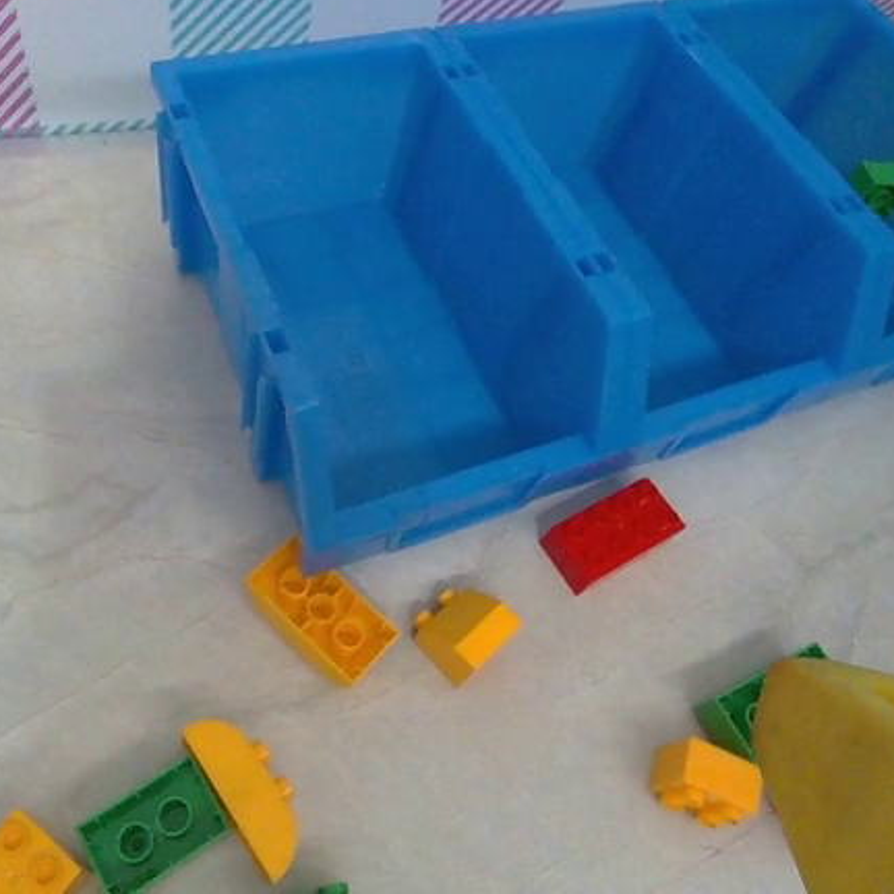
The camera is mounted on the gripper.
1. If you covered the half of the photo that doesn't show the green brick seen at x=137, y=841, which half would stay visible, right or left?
left
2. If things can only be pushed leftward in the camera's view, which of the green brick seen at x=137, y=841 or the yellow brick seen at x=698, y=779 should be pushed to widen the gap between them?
the green brick
